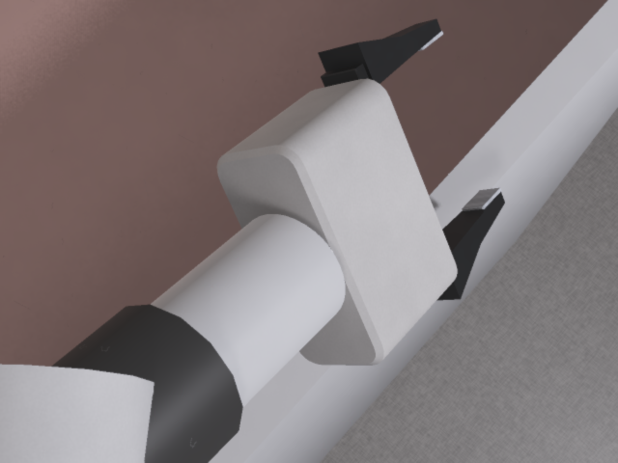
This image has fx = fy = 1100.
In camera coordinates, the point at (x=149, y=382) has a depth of 0.319 m.
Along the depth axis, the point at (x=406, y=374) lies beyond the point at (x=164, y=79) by 0.788 m.
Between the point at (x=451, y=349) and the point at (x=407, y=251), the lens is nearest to the point at (x=407, y=251).
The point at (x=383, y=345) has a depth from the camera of 0.408 m.
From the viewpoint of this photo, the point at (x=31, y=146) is 0.870 m away.
